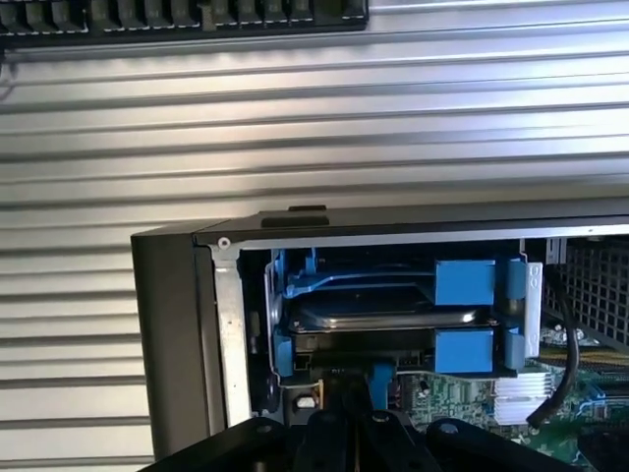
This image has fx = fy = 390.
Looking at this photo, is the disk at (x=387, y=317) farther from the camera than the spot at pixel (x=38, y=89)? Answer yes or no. no
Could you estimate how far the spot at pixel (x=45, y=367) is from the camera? 35.6 cm
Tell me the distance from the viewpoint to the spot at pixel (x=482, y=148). 32.3 cm
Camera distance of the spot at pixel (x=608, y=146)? 32.1 cm
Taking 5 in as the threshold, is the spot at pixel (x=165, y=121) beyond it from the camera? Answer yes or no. yes
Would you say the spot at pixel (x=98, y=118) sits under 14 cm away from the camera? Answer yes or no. no
